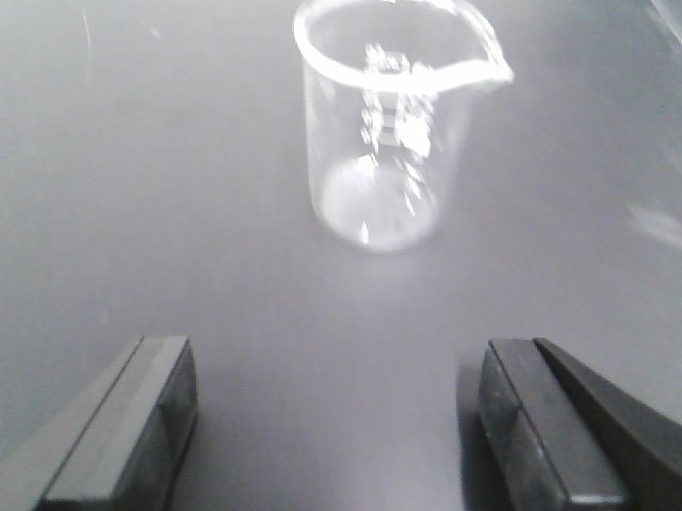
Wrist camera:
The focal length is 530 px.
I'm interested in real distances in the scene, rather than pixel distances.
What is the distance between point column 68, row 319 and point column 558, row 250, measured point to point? Around 131 millimetres.
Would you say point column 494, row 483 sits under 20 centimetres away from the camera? Yes
